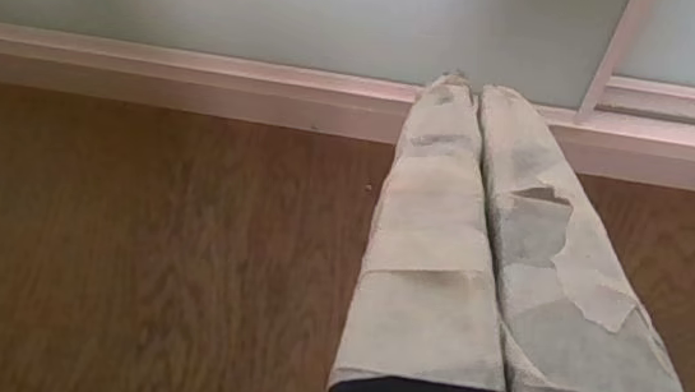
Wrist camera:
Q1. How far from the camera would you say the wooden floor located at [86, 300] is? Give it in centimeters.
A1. About 70.1 cm

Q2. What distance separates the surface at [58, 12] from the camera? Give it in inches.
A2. About 27.6 in

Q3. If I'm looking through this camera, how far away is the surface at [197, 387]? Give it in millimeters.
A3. About 673 mm

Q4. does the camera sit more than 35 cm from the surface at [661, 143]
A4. Yes

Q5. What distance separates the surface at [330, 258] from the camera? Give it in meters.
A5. About 0.706 m

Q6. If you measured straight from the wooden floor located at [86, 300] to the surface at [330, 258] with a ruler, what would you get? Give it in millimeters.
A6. About 206 mm

